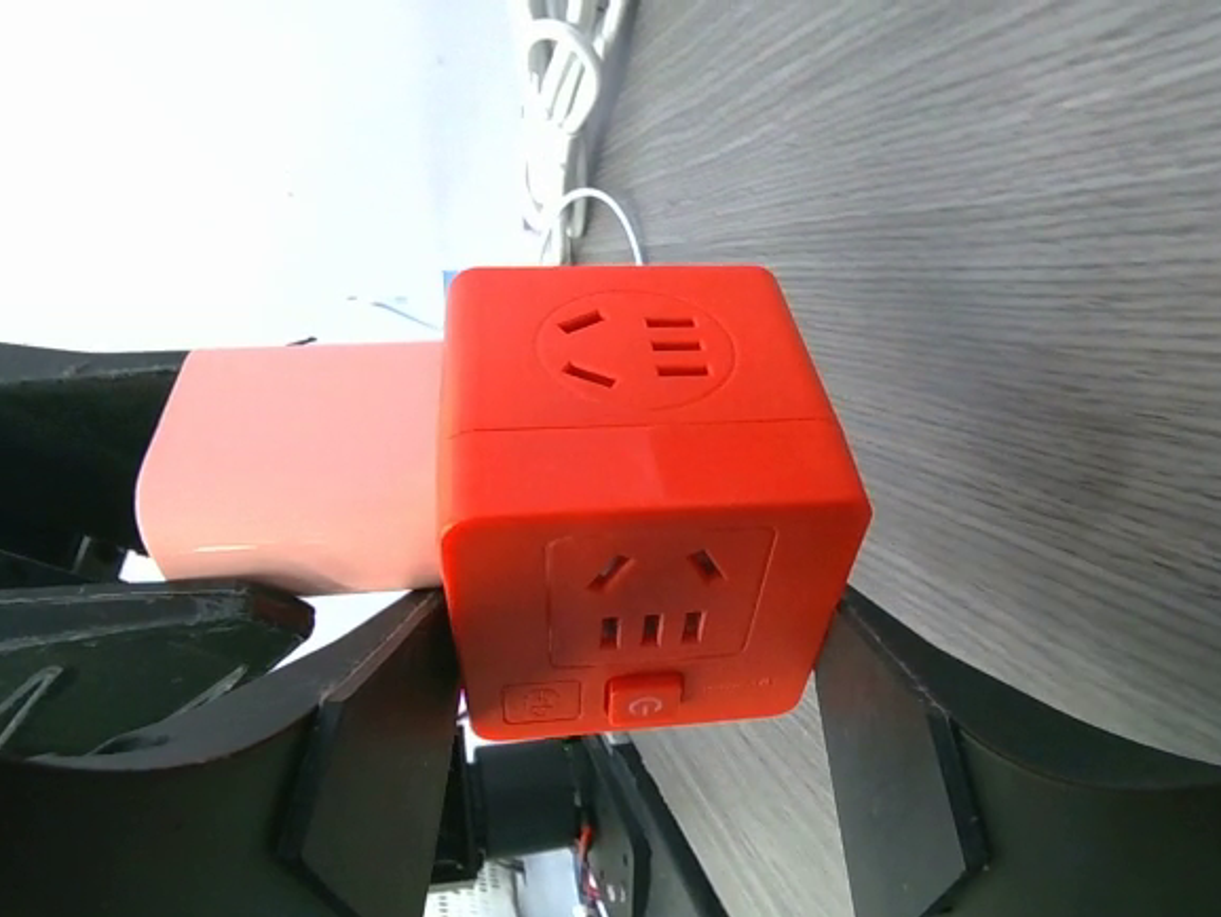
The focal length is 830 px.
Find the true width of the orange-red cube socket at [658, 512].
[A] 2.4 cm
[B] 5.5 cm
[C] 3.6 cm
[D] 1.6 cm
B
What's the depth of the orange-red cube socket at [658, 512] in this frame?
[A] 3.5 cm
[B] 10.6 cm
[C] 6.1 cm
B
